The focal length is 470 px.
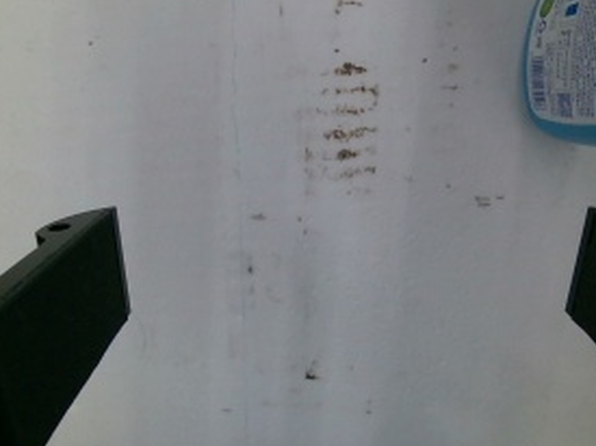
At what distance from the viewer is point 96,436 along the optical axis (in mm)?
304

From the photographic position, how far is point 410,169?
0.26 m

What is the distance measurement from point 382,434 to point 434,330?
2.97 inches

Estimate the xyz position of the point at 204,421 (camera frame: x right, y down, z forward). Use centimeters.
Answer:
(-5.8, 12.4, 29.8)

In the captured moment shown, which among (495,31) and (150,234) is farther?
(150,234)

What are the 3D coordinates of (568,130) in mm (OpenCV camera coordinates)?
(120, -41, 204)

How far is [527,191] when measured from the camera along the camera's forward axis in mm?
259

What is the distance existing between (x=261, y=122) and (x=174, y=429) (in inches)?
7.86

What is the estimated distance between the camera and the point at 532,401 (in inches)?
11.20

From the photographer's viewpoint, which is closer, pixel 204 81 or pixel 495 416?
pixel 204 81

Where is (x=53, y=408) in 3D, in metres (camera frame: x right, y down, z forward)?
(-0.037, 0.028, 0.071)

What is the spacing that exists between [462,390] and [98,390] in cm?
22.5

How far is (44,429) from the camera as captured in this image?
2.72 inches

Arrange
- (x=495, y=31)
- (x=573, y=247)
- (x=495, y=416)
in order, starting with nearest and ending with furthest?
(x=495, y=31)
(x=573, y=247)
(x=495, y=416)

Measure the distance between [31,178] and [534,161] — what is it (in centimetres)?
28.4

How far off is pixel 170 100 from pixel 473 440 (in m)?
0.27

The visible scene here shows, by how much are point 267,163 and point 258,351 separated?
0.11m

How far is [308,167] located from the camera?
26.2 cm

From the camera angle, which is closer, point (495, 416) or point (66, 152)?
point (66, 152)

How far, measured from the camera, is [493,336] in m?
0.28

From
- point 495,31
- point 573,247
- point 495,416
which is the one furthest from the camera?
point 495,416

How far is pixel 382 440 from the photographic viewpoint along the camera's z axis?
29.5 centimetres

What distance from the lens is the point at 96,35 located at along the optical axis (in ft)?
0.83
